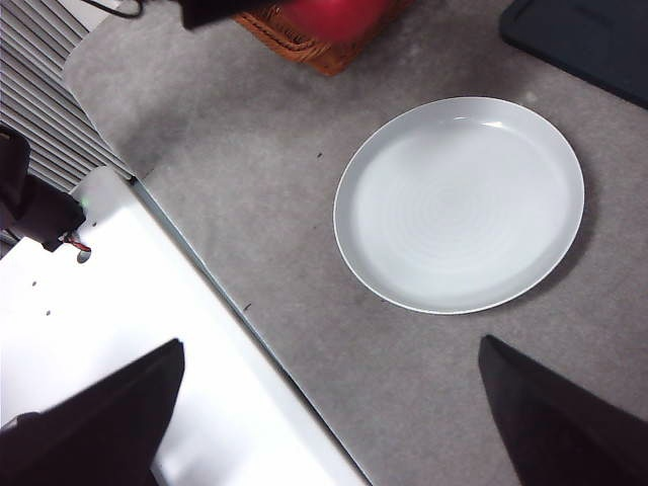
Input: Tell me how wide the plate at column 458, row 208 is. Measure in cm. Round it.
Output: roughly 18 centimetres
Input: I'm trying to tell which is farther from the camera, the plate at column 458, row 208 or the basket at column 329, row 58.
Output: the basket
